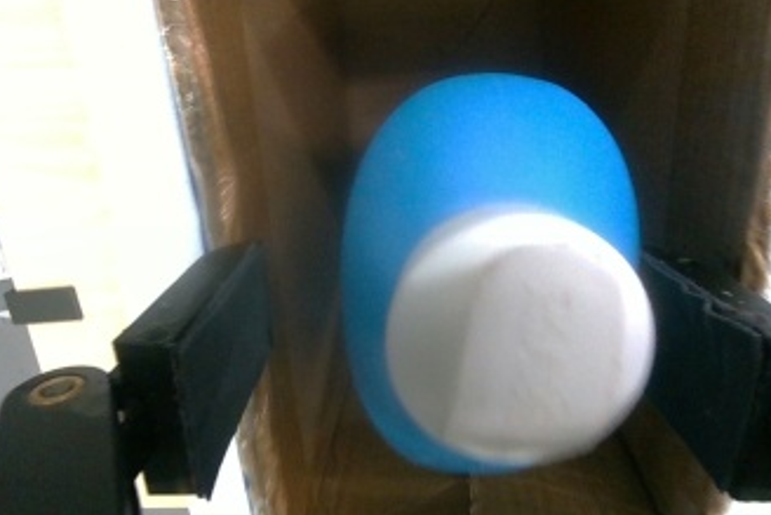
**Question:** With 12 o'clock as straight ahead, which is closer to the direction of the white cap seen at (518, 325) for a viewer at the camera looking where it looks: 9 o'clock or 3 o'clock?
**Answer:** 3 o'clock

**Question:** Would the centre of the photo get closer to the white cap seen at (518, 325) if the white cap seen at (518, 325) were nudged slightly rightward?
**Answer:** no

